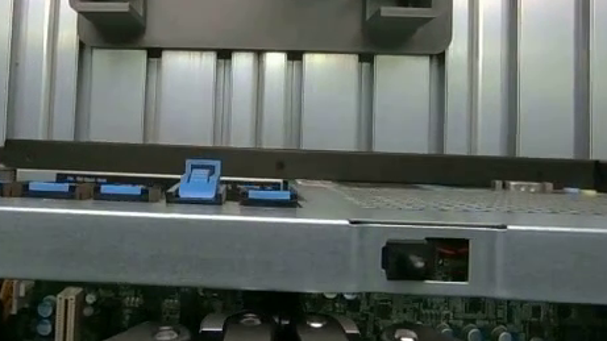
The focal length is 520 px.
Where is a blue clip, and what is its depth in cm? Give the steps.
Pixel: (199, 184)
Edge pixels: (181, 177), (219, 180)
Size in the image = sqrt((219 - 181)^2 + (180 - 177)^2) = 38 px
Physical size: about 1.2 cm
Depth = focal length * physical size / size in the image = 520 * 1.2 / 38 = 16.4 cm
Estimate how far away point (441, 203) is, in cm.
16.7
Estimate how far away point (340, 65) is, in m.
0.292
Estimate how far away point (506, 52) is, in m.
0.288
